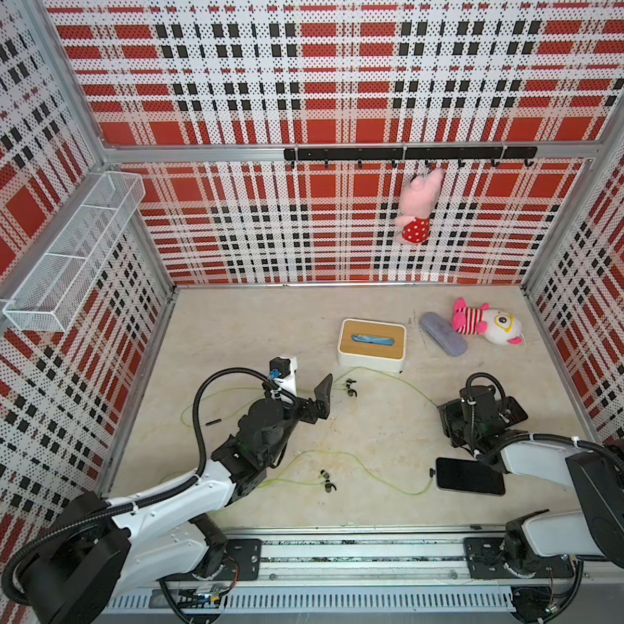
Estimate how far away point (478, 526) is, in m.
0.805
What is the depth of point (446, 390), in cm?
99.8
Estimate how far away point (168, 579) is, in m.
0.727
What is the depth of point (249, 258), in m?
1.212
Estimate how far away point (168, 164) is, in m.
0.949
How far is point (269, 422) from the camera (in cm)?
60.1
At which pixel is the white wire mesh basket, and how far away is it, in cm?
(45, 299), 69.4 cm
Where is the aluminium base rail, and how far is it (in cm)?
(410, 575), 74.0 cm
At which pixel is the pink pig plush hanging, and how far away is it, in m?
(417, 197), 0.933 m
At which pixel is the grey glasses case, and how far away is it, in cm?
(438, 328), 108.6 cm
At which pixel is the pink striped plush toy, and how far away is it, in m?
(499, 327), 1.025 m
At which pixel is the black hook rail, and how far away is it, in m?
(494, 153), 0.895 m
